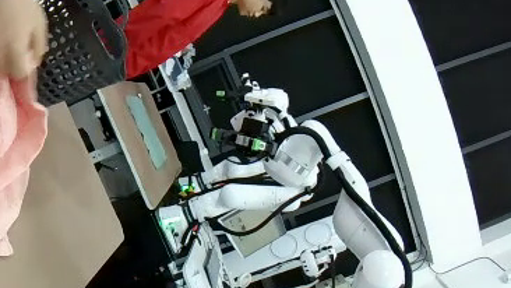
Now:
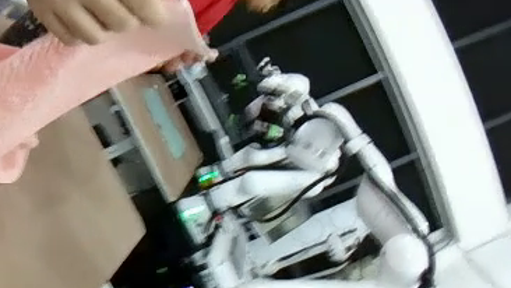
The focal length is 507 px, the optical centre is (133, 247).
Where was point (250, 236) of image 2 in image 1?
[225, 249]
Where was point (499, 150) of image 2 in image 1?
[475, 175]
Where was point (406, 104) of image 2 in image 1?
[389, 124]
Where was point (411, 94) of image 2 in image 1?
[393, 115]
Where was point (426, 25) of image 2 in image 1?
[413, 48]
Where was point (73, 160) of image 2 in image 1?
[56, 161]
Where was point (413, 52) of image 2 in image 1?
[399, 73]
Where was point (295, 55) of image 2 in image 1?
[281, 70]
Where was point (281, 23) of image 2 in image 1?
[270, 36]
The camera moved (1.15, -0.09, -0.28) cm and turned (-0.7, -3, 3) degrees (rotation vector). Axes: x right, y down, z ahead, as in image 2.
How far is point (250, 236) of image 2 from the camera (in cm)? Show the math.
In image 1: (225, 249)
Lens distortion: small
Corrected for the turn = (225, 249) rotated by (0.7, 3, -3) degrees = (253, 237)
Parallax in x = 253 - 250 = 3 px, too small to triangulate
Estimated depth ≈ 317.8 cm
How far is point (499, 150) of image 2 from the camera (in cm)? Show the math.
In image 1: (475, 175)
Lens distortion: too large to triangulate
Estimated depth ≈ 323.8 cm
